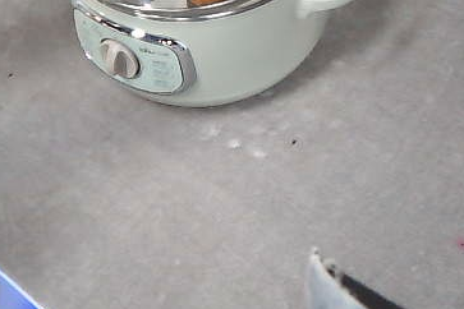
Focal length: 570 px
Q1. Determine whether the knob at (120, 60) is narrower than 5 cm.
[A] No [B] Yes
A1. B

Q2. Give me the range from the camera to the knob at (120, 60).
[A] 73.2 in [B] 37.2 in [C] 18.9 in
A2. C

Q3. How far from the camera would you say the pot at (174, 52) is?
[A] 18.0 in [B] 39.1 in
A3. A

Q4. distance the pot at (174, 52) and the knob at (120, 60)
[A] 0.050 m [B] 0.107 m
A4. A

